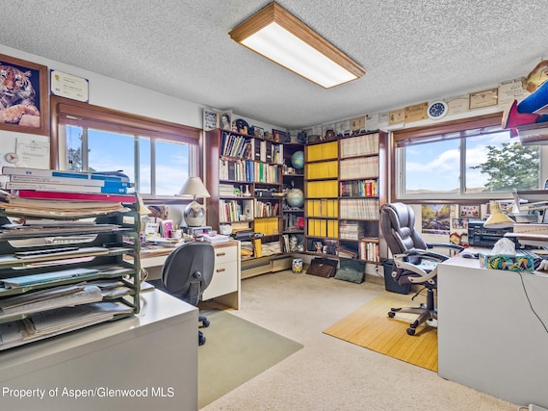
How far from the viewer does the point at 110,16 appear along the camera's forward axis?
1851 millimetres

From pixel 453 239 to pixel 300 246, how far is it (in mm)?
2112

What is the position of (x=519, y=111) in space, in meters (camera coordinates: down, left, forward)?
(-0.36, -0.94, 1.06)

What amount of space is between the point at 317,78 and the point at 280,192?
2015mm

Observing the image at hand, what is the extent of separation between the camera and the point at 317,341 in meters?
2.17

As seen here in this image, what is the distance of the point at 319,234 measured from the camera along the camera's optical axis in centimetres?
428

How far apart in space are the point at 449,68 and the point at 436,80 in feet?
0.83

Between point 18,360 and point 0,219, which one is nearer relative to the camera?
point 18,360

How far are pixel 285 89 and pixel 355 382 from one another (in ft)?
9.01

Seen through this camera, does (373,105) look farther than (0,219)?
Yes

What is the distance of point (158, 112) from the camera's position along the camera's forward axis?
310cm

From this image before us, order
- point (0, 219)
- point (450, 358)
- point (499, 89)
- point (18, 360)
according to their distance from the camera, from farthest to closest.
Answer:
1. point (499, 89)
2. point (450, 358)
3. point (0, 219)
4. point (18, 360)

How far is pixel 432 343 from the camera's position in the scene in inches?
83.9

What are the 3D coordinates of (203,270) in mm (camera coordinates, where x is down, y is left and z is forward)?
(512, 549, 2145)

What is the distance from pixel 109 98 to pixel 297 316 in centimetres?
283

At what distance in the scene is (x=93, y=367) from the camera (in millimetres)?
726

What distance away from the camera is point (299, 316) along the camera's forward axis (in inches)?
104

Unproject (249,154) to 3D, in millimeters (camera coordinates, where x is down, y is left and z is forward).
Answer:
(-723, 345, 3921)

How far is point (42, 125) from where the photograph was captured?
236 centimetres

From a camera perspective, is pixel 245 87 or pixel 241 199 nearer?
pixel 245 87

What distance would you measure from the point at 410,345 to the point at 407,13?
7.72 ft

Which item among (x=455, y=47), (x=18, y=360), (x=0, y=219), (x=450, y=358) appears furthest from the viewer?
(x=455, y=47)

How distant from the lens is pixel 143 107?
2.98 meters
